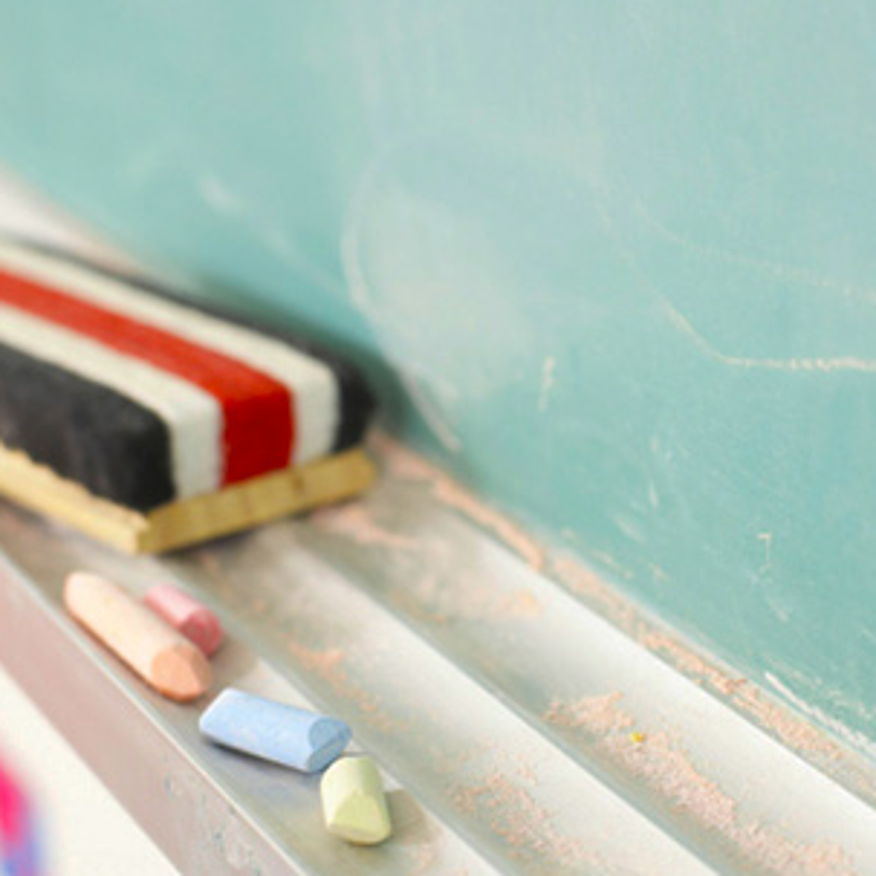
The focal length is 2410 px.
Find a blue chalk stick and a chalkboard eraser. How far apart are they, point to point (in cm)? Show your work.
Blue chalk stick: at (273, 730), depth ≈ 36.2 cm
Chalkboard eraser: at (79, 391), depth ≈ 40.8 cm
Difference across the image ≈ 6.4 cm
Depth difference = 40.8 - 36.2 = 4.6 cm
Straight-line distance = sqrt(difference across the image^2 + depth difference^2) = sqrt(6.4^2 + 4.6^2) = 7.9 cm
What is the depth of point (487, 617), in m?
0.39
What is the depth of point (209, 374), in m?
0.41
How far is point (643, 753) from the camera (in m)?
0.36
